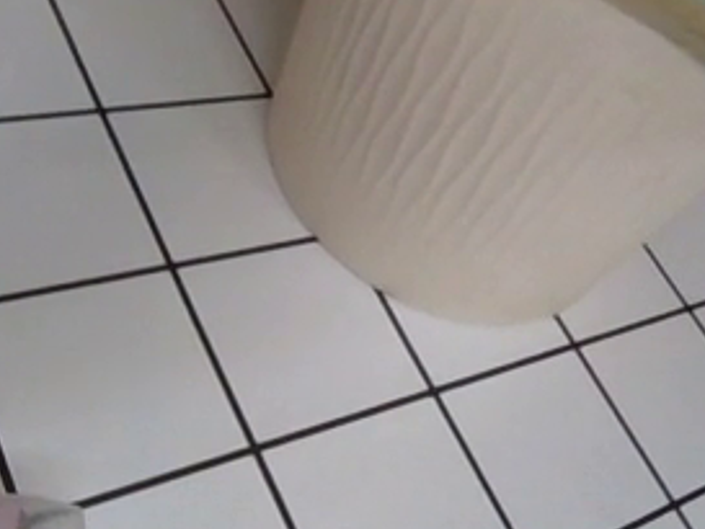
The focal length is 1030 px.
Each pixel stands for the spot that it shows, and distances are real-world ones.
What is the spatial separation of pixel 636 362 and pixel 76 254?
307 mm

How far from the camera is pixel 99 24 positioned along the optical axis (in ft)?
1.890

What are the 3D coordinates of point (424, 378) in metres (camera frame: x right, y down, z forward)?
(0.037, 0.057, 0.513)

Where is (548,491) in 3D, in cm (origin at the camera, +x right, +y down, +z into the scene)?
(9.7, 11.2, 49.8)

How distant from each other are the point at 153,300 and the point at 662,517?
27.6 centimetres

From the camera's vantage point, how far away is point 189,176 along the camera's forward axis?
53.5cm

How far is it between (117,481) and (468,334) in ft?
0.654

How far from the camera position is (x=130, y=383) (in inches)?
17.90

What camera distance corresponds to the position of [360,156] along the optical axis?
0.487 metres

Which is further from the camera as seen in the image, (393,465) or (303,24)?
(303,24)

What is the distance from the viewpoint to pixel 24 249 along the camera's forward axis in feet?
1.560

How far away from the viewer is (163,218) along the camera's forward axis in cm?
51.3

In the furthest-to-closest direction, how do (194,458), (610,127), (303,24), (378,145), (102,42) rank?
(102,42) > (303,24) > (378,145) > (194,458) > (610,127)

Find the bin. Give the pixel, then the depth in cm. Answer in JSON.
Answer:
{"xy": [486, 104], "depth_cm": 42.9}

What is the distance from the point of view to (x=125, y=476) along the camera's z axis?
0.429 m

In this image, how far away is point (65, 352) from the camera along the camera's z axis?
45.2 centimetres

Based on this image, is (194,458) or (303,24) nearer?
(194,458)

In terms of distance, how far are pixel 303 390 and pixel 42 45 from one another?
233 mm
